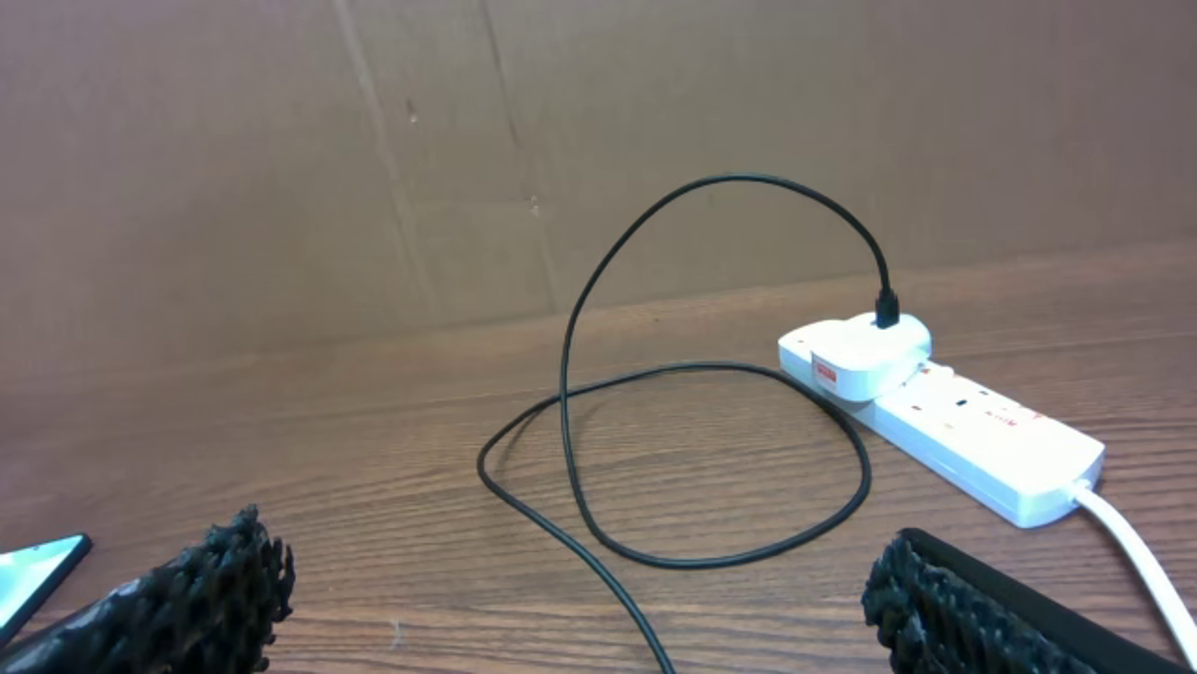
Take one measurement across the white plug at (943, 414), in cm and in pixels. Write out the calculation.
Real span ~ 19.5 cm
Endpoints: (801, 330), (1071, 491)
Apparent span = sqrt((1071 - 801)**2 + (491 - 330)**2) = 314 px
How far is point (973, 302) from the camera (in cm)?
49.9
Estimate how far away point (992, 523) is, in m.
0.305
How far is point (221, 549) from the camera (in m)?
0.080
